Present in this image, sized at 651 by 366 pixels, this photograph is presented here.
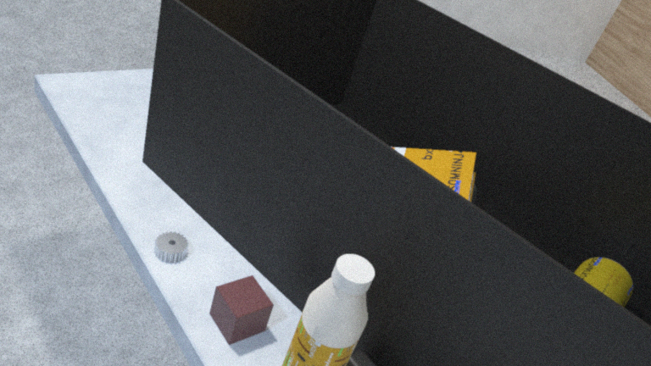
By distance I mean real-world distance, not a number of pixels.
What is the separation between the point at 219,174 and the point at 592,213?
1.632ft

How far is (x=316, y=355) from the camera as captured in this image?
0.443 meters

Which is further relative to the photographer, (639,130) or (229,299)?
(639,130)

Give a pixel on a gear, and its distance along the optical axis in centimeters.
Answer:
[170,247], 58.0 centimeters

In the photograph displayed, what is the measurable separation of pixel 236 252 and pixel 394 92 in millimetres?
414

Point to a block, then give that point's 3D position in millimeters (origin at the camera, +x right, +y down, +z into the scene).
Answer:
[241,309], at (-76, 115, 508)

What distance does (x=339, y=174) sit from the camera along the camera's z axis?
0.489 metres

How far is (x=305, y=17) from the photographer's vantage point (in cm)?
76.7

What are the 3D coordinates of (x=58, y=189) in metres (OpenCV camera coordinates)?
(-0.718, 0.017, 1.502)

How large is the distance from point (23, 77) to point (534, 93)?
1.730 meters

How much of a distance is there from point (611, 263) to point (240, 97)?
0.492 m

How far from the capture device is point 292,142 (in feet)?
1.694

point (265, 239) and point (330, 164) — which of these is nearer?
point (330, 164)

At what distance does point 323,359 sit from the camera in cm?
44.4

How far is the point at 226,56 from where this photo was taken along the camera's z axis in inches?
21.28

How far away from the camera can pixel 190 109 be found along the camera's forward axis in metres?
0.604

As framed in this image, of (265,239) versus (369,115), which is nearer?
(265,239)

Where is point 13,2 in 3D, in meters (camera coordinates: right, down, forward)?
(-1.285, -0.744, 2.282)

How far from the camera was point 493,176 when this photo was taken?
83.0 cm

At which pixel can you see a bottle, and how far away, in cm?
(329,327), 42.6 cm
